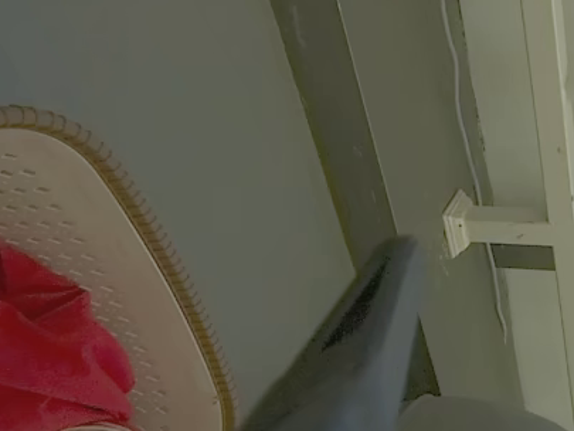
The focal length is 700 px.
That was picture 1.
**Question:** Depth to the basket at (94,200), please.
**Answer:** Approximately 421 mm.

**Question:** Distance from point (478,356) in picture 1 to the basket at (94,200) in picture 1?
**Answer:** That's roughly 805 mm.

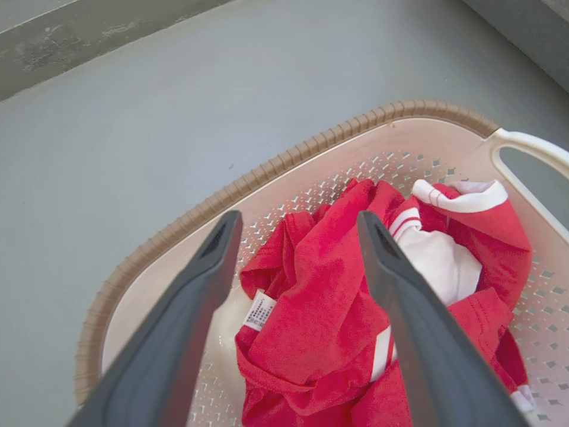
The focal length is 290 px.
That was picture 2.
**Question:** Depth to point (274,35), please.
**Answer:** It's 405 mm away.

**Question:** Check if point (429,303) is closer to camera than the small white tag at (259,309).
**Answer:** Yes

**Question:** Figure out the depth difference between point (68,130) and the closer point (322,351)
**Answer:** 172 mm, approximately.

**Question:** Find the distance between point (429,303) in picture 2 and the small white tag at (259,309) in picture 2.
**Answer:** roughly 165 mm

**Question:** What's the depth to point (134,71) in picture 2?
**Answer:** 386 mm or so.

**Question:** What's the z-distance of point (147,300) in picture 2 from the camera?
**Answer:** About 162 mm from the camera.

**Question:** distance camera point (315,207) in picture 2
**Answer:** It's 227 mm away.

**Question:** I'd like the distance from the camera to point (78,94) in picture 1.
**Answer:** Close to 577 mm.

